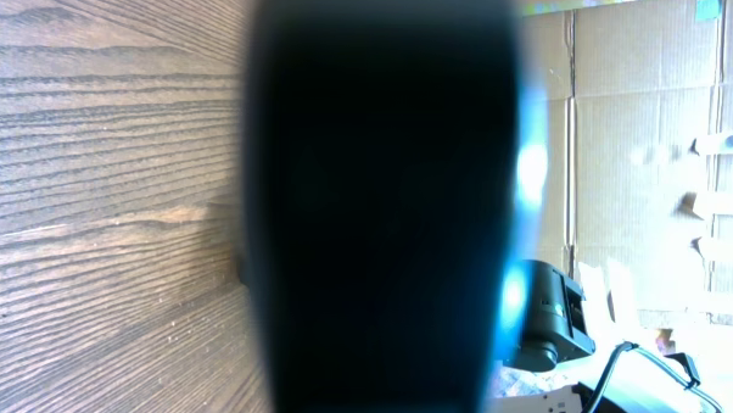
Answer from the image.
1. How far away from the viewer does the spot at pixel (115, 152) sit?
24.6 centimeters from the camera.
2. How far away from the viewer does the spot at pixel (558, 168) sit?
102.3 centimeters from the camera.
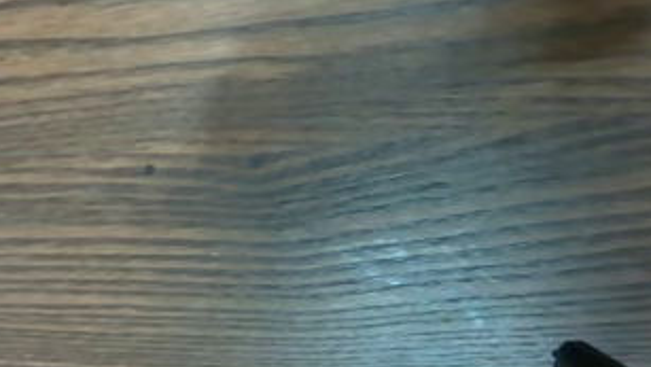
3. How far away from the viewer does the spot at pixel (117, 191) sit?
16.9 centimeters from the camera.
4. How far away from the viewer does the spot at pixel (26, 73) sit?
16.1 centimeters from the camera.
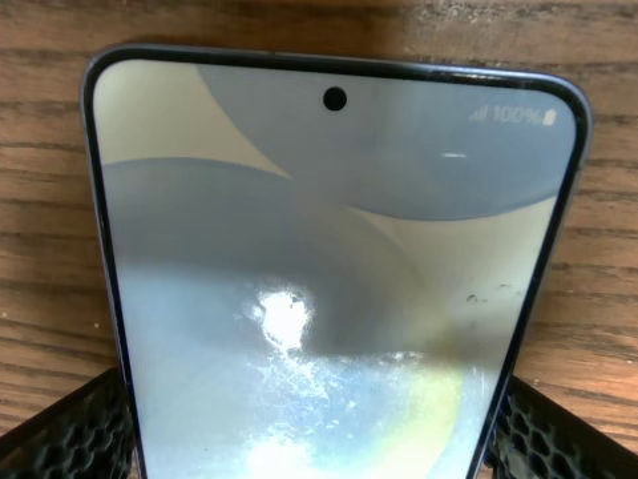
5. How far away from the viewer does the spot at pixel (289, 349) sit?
8.2 centimeters from the camera.
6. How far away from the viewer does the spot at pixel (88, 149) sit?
7.2 centimeters from the camera.
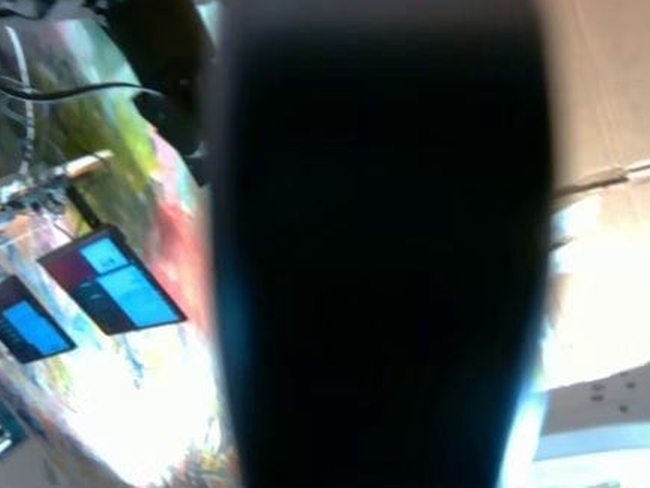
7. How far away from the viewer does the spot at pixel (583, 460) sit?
30.8 centimeters from the camera.
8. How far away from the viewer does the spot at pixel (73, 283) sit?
166.6 centimeters from the camera.
